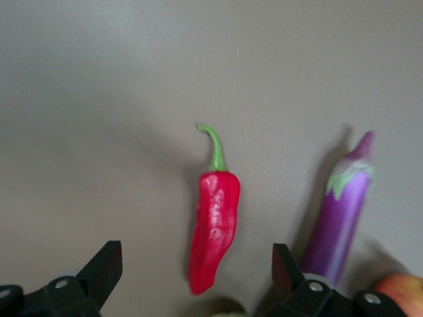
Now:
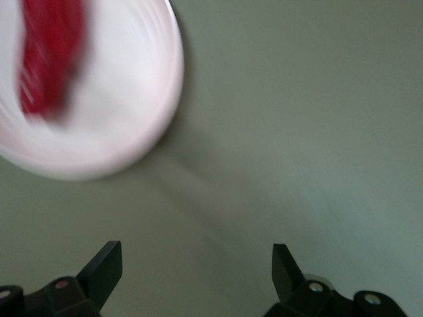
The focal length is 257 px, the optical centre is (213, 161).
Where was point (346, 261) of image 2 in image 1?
[324, 14]
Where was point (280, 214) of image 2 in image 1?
out of view
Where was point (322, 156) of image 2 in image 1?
out of view
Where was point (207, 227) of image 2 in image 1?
out of view
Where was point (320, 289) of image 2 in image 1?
on the gripper
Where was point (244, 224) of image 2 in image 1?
out of view
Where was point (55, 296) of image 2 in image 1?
on the gripper
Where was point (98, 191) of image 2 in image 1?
out of view
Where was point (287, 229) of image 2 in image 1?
out of view
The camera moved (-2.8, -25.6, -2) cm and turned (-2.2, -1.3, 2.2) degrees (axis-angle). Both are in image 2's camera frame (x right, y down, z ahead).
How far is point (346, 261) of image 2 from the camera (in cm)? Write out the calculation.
Same point in image 1: (324, 14)
Lens distortion: small
Corrected for the turn = (324, 14) rotated by (2.2, 1.3, -2.2) degrees = (328, -5)
Disparity in y = -5 − 261 = -266 px
Pixels from centre = -5 − 161 = -166 px
Depth = (focal length × move down − pixels from centre × move ahead) ÷ disparity = (257 × (-25.6) − (-166) × (-2)) ÷ (-266) = (-6579.2 − 332) ÷ (-266) = -6911.2 ÷ (-266) = 26.0 cm
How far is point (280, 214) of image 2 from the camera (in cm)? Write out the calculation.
Same point in image 1: out of view, so can't triangulate
Estimated depth ≈ 24.8 cm
